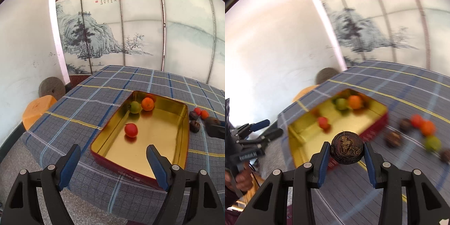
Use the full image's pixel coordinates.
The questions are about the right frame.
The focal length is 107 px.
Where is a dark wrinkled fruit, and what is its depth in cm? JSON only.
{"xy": [346, 150], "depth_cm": 10.2}
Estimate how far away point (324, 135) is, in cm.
28.4
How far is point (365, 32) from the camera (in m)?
0.990
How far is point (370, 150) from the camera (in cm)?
9.4
